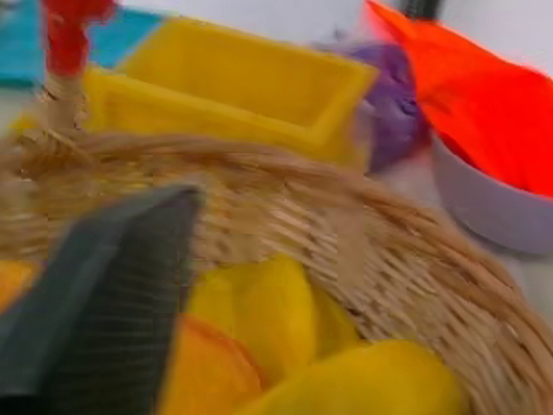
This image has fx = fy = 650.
What is the true 3D distance from the spot at column 306, row 193 to the spot at column 384, row 125? A rough figure will do.
21 centimetres.

Between the spot at column 306, row 193 and the spot at column 410, row 91, which is nearer the lens?
The spot at column 306, row 193.

Quick one: how much further out is the spot at column 384, row 125 than the spot at column 357, row 262? A rough figure will do.
21 centimetres.

Distance of the spot at column 351, row 196 from camera < 50 centimetres? Yes or no?
Yes.

